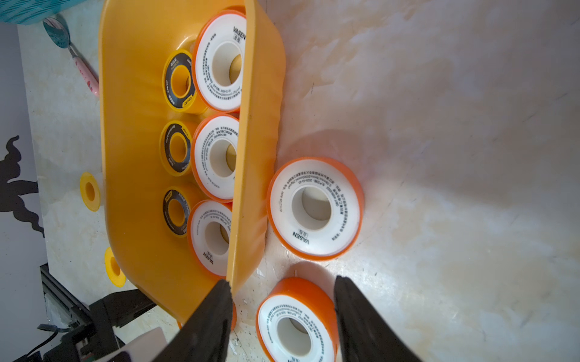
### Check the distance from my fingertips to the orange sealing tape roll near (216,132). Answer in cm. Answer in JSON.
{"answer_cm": 13.8}

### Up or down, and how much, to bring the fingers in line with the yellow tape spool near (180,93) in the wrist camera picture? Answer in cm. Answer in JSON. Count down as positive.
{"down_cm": -6.5}

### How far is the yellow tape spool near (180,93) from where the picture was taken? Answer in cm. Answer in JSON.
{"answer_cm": 21.1}

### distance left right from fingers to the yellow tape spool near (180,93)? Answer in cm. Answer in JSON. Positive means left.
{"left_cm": 11.0}

